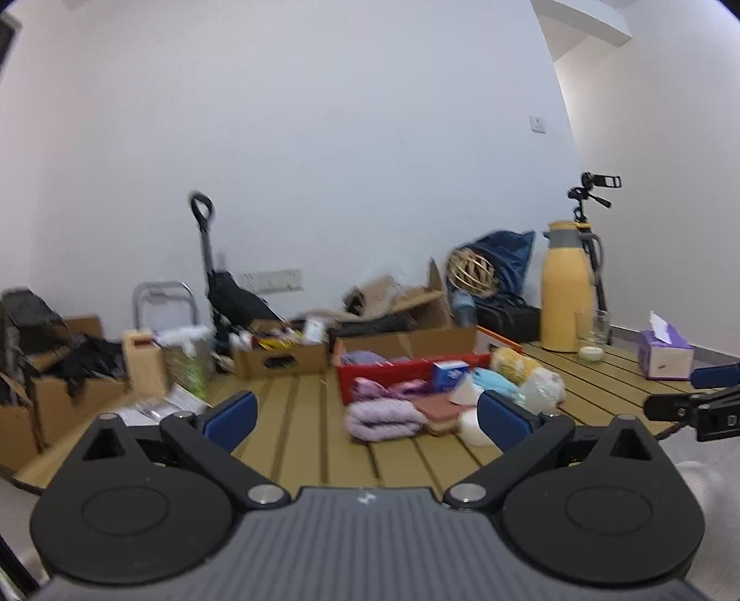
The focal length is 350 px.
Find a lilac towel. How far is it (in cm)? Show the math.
Position in the image: (384, 418)
Opposite edges: (345, 425), (421, 413)
Apparent size = sqrt((421 - 345)^2 + (425 - 413)^2) = 77 px
Real size ≈ 9.8 cm
Distance from the camera = focal length * real size / apparent size = 350 * 9.8 / 77 = 44.5 cm
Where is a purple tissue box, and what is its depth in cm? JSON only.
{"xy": [661, 359], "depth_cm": 44.2}
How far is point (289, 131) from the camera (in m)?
1.233
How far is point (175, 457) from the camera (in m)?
0.080
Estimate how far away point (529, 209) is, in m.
1.385
